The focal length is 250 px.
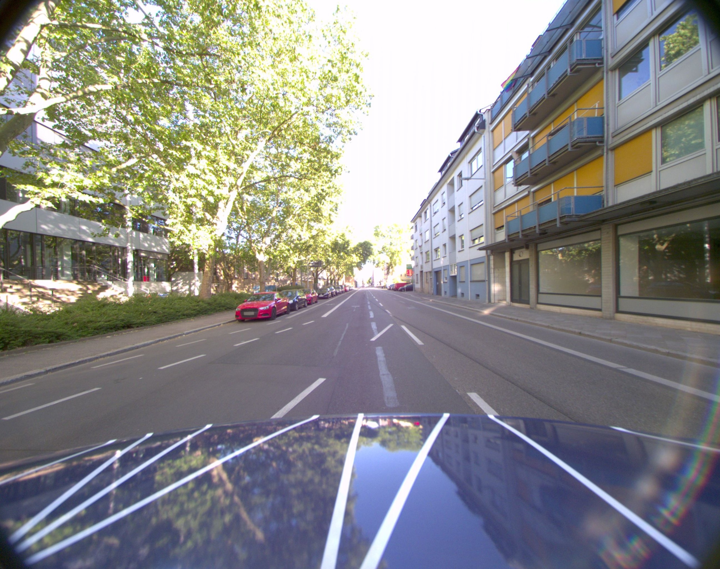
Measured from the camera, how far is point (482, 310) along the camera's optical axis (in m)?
14.8

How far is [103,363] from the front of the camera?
252 inches

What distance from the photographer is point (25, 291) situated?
12.3 metres

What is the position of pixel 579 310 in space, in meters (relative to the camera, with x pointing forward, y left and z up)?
(10.36, -8.91, -0.95)

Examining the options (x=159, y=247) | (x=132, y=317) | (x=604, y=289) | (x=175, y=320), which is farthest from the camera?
(x=159, y=247)

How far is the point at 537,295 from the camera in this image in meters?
12.9

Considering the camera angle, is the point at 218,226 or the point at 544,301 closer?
the point at 544,301

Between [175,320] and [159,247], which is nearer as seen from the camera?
[175,320]

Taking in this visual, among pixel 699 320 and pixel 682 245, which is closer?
pixel 699 320

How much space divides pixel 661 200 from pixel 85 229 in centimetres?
3195

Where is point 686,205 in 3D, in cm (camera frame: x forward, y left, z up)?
(678, -872, 219)

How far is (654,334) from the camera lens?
23.6 feet

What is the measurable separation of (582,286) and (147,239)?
1375 inches

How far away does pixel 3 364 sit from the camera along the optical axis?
232 inches

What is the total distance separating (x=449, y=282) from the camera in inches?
1032

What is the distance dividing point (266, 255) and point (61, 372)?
23.9m

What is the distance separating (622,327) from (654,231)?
3077 millimetres

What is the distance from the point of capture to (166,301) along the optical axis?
12.4m

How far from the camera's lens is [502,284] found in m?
16.9

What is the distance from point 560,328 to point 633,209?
13.3 ft

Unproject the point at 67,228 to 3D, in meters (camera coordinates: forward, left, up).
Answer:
(18.32, 21.31, 4.24)

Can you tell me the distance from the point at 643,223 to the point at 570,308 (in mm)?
4085

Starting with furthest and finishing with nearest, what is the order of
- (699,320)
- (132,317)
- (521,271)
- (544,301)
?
(521,271) > (544,301) > (132,317) > (699,320)
